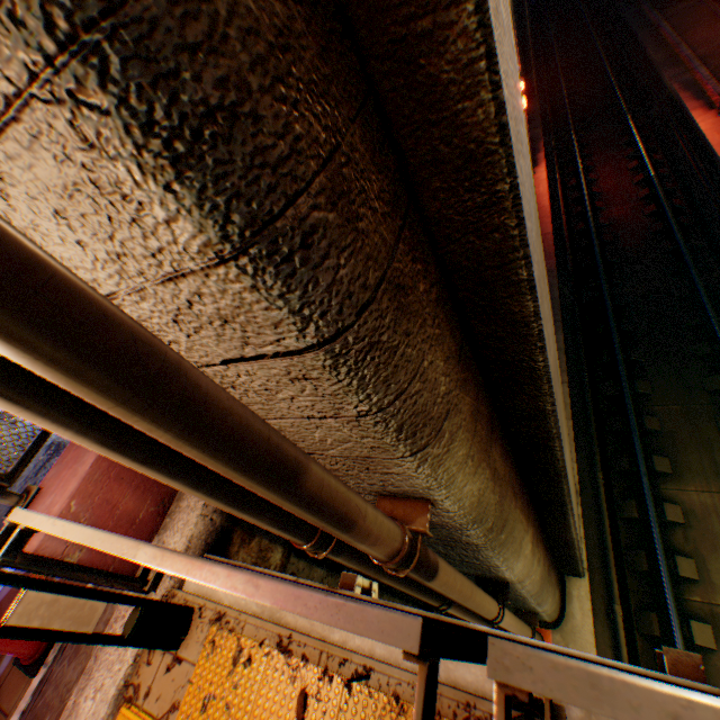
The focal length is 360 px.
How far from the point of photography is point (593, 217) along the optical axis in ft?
43.5

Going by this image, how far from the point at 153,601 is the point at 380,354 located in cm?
220

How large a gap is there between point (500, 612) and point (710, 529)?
21.0ft

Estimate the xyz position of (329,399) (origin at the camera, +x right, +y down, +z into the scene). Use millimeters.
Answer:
(-117, 151, 1357)

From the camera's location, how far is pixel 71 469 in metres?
2.60

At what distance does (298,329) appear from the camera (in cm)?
106

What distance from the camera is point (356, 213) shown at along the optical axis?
1051 millimetres

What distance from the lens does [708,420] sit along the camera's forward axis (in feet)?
26.2

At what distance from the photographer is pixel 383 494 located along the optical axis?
2213mm

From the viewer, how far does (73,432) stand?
1.16 metres

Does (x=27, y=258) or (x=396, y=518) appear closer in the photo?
(x=27, y=258)

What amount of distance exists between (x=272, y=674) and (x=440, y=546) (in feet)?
5.42

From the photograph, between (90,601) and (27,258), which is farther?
(90,601)

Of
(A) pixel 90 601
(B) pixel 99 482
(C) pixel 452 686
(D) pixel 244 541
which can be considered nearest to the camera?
(C) pixel 452 686

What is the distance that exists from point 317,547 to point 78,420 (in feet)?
4.90

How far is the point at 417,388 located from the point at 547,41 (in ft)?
115

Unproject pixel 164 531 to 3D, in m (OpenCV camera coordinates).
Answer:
(-1.57, 1.38, 2.89)

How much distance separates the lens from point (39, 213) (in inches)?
35.4

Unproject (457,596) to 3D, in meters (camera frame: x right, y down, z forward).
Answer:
(0.72, 1.74, 2.65)

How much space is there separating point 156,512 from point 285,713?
1774 millimetres

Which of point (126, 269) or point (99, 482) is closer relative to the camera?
point (126, 269)

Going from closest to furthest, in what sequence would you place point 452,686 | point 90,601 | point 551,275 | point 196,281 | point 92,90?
point 92,90, point 196,281, point 452,686, point 90,601, point 551,275

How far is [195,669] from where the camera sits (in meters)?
2.15
